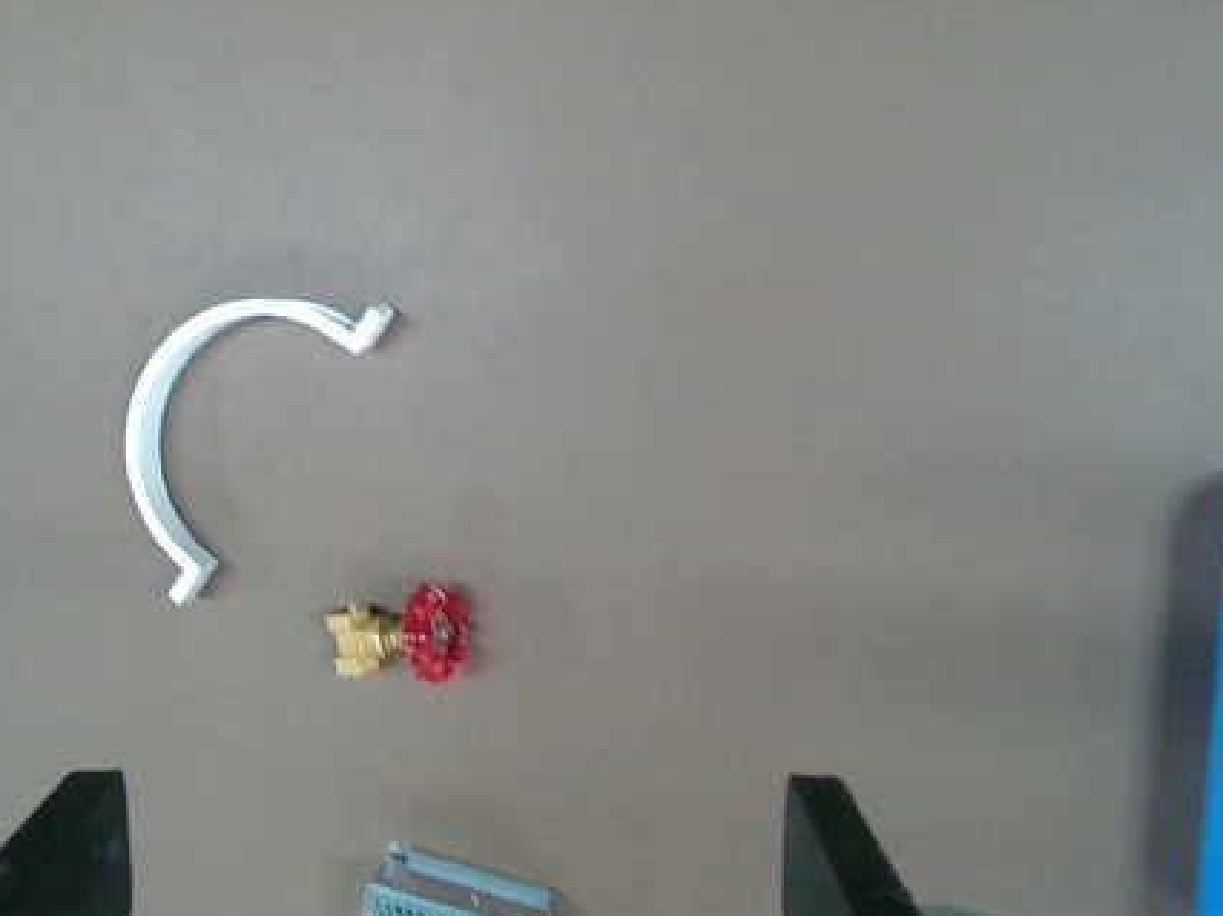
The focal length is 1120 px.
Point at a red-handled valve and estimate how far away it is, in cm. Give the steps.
Location: (437, 627)
Edges: (436, 584), (436, 681)
Size in pixels = 681 - 584 = 97 px
Real size ≈ 5.0 cm
Depth = focal length · real size / size in pixels = 1120 · 5.0 / 97 = 57.7 cm
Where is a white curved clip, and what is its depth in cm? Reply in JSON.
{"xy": [354, 334], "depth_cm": 58.4}
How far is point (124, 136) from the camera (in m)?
0.622
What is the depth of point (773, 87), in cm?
56.3
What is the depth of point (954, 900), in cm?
57.6
